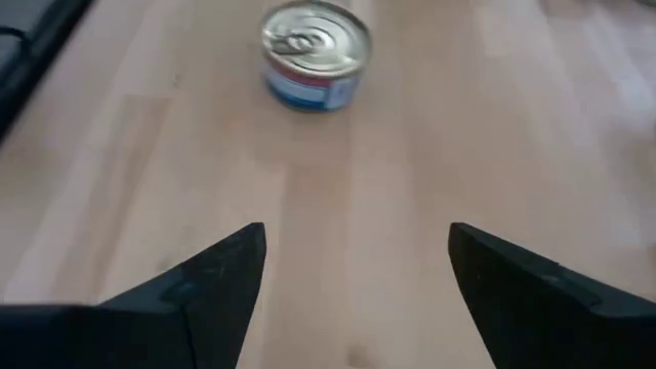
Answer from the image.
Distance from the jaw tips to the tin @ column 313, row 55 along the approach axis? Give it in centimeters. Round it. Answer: 17 centimeters
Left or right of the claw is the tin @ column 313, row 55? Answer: left
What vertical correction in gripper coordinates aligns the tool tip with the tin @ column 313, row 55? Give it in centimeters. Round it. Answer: up by 6 centimeters
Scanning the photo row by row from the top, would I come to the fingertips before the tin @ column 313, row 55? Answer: no
